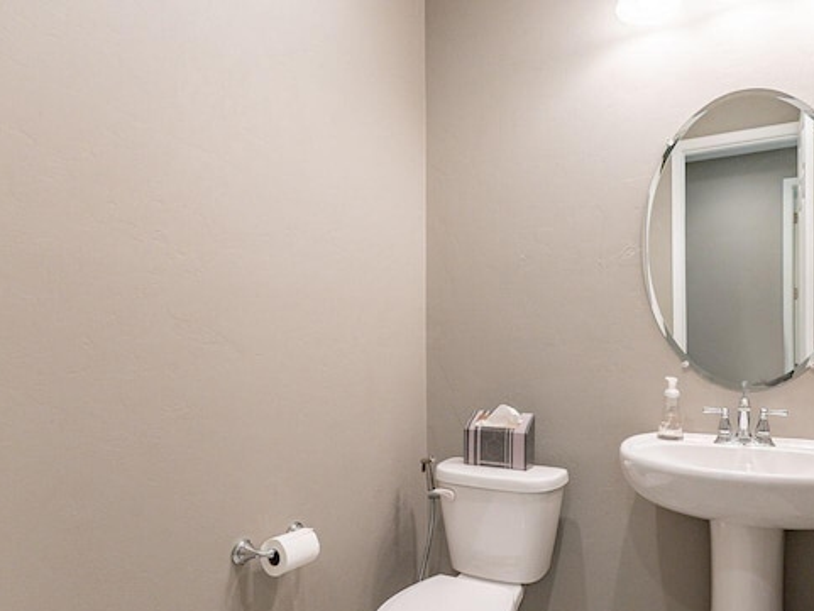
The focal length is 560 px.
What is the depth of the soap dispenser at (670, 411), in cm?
174.7
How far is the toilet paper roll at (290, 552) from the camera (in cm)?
143.2
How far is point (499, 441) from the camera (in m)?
1.873
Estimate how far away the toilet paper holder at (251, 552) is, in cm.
143.8
